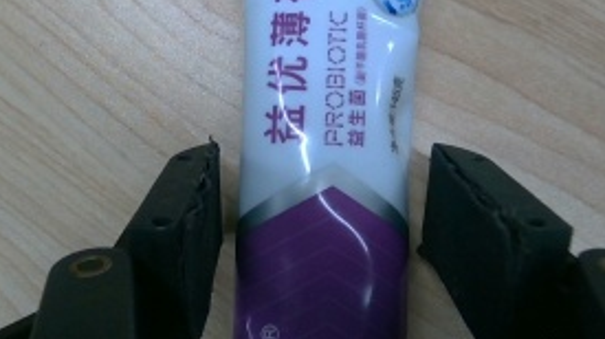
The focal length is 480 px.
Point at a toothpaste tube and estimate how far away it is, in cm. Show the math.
Pixel: (331, 150)
Edge pixels: (240, 162), (407, 166)
Apparent size = √((407 − 240)² + (166 − 162)²) = 167 px
True size ≈ 3.3 cm
Distance from the camera = focal length × true size ÷ apparent size = 480 × 3.3 ÷ 167 = 9.5 cm
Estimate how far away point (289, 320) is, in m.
0.090
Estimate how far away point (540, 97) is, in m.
0.112
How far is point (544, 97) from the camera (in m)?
0.112
